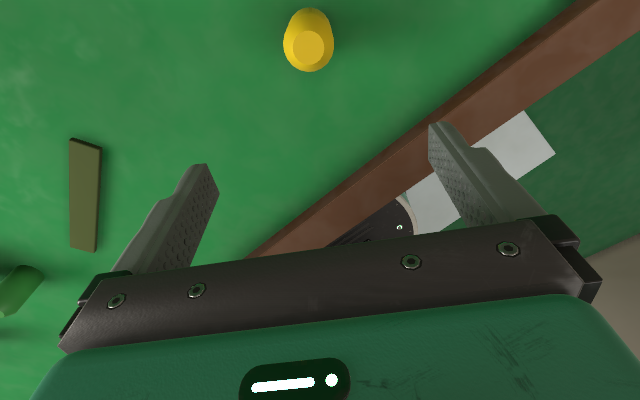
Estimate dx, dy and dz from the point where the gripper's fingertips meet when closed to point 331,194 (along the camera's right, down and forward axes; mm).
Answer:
(16, 13, 232)

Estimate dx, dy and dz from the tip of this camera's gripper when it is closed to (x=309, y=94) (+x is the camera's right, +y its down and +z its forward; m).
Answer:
(-0.009, -0.089, 0.169)

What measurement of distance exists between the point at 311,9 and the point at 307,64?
2.43 inches

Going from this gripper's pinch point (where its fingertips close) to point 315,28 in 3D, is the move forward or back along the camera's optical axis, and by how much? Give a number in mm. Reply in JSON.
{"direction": "forward", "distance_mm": 74}

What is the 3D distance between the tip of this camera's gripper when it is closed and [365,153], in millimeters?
220

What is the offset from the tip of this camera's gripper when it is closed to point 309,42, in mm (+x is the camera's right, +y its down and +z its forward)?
(-6, -98, 77)

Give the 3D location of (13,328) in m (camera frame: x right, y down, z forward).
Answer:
(-0.549, 0.230, 0.575)

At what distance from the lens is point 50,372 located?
0.214 feet

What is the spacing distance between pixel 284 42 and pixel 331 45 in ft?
0.120

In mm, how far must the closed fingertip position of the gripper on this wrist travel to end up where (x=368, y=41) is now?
196

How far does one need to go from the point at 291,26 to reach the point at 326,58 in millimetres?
35

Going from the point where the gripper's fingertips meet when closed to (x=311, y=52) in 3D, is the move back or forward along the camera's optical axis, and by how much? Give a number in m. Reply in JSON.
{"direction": "forward", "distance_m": 0.081}

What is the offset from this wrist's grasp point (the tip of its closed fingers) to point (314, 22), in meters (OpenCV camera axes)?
(-0.003, -0.112, 0.075)

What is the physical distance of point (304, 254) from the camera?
3.13 inches

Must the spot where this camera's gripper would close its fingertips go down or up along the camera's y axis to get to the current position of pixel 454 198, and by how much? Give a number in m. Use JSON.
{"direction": "down", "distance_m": 0.019}

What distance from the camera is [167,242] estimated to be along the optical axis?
0.119m

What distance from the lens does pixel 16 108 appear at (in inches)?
13.26

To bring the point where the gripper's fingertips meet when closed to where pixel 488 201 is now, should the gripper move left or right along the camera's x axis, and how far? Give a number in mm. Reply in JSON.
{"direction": "right", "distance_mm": 55}

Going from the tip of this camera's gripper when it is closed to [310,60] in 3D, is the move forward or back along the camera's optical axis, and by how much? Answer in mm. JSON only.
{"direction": "forward", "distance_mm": 85}

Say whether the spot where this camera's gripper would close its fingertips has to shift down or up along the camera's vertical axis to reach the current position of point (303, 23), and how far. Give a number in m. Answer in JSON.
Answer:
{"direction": "up", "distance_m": 0.111}
